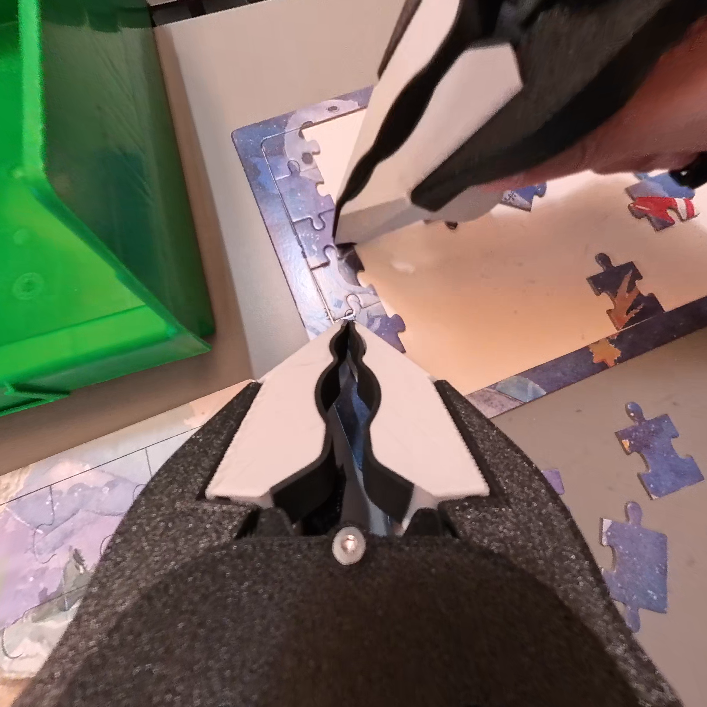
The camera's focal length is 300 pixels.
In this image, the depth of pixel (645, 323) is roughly 0.15 m.
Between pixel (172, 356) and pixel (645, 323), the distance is 0.23 m.
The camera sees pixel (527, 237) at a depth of 0.17 m.
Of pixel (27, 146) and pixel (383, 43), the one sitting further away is pixel (383, 43).
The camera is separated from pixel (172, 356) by 0.12 m.
